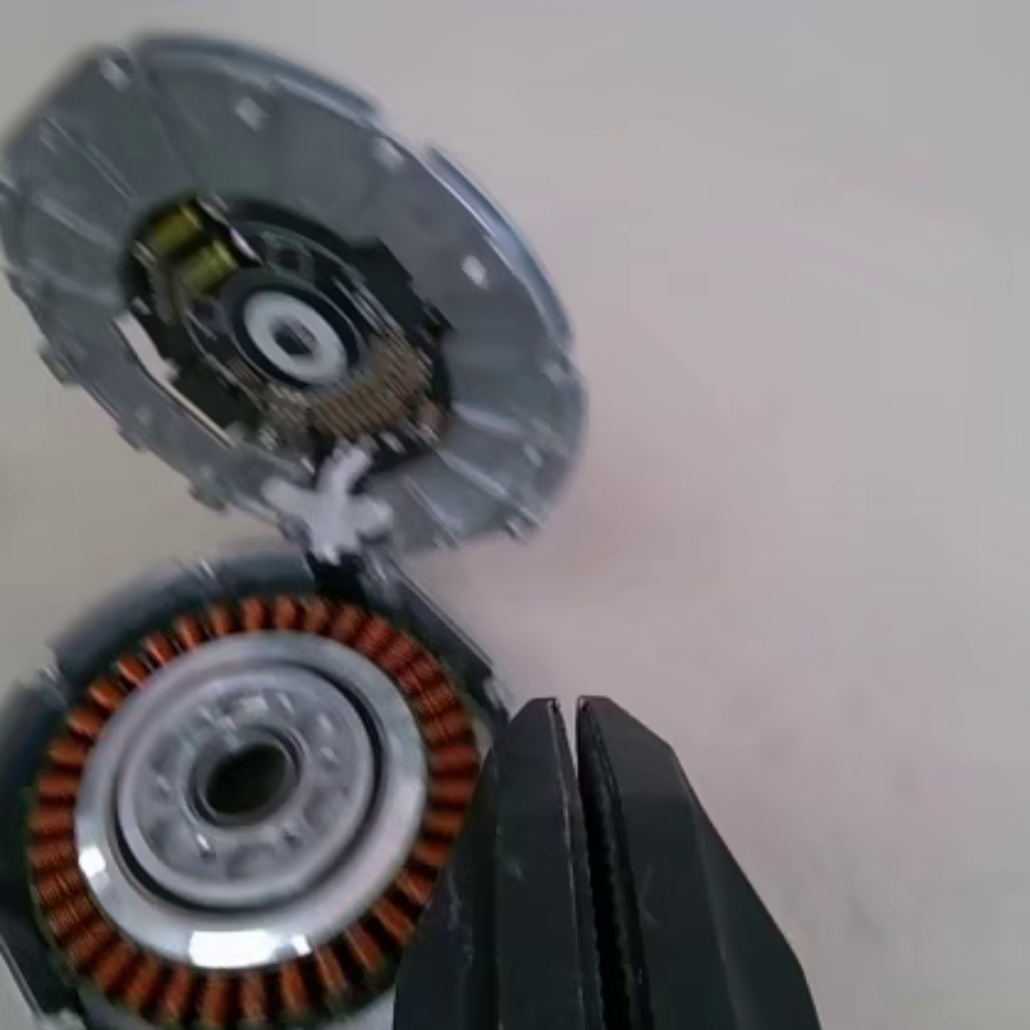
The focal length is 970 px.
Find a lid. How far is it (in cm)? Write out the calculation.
Location: (301, 308)
Endpoints: (44, 100), (546, 511)
Span in pixels = sqrt((546 - 44)^2 + (511 - 100)^2) = 649 px
Actual span: about 8.4 cm
Distance from the camera = focal length * actual span / span in pixels = 970 * 8.4 / 649 = 12.6 cm
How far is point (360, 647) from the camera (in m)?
0.17
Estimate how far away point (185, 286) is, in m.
0.14
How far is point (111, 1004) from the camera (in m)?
0.14
